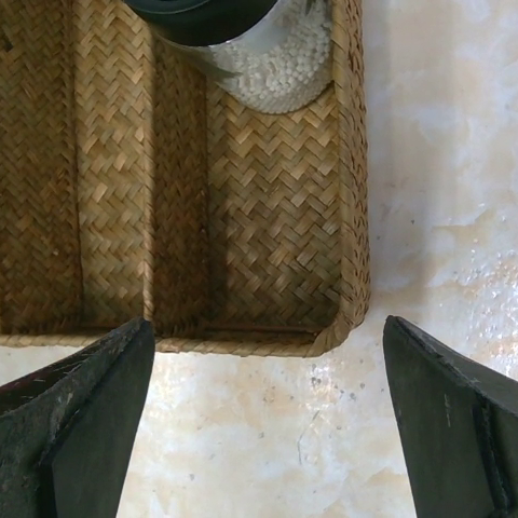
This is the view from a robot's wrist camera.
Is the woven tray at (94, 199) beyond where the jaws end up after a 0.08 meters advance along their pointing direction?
Yes

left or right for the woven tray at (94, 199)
Pretty sure it's left.

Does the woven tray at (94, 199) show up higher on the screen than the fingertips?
Yes.

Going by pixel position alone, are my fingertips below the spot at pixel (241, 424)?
No.

